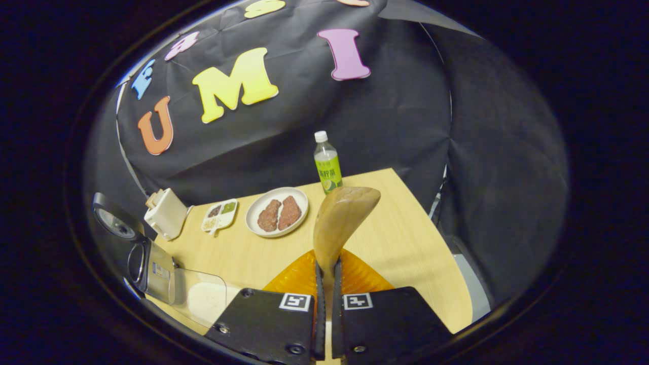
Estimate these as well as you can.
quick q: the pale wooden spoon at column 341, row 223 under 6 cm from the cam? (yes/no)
no

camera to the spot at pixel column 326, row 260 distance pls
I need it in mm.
Maybe 106 mm.

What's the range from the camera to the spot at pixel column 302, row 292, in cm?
About 7.6 cm.

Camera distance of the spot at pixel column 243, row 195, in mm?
Approximately 725 mm.

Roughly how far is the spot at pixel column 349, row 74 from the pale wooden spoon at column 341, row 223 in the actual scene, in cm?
It comes to 64.9 cm.

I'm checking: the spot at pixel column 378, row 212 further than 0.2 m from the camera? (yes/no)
yes

